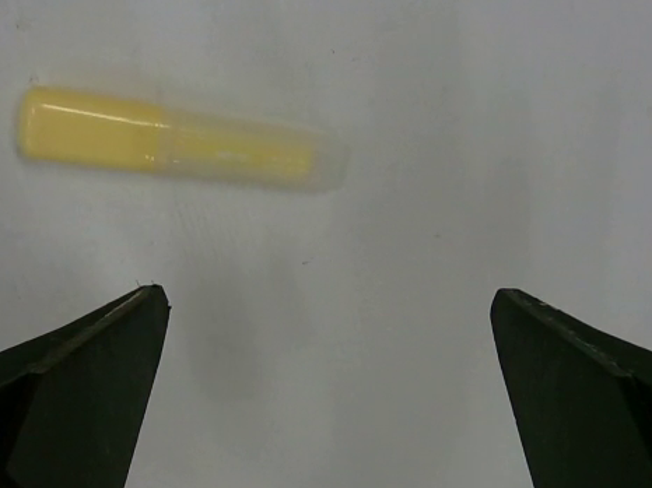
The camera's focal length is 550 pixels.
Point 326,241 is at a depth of twenty-four centimetres.
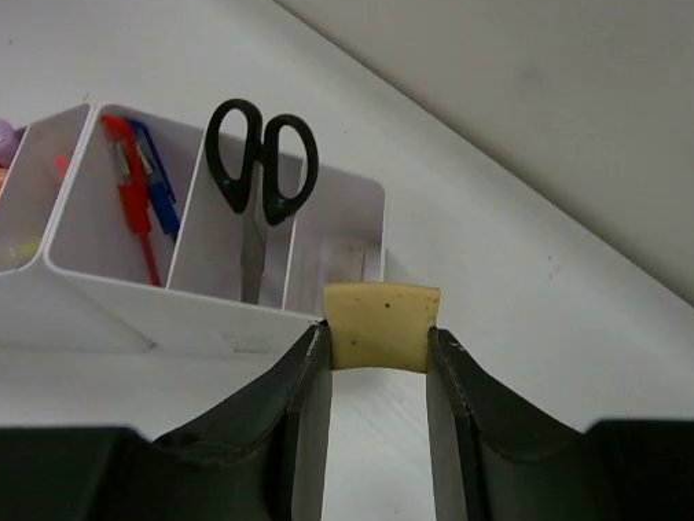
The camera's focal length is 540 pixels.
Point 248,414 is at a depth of nine centimetres.
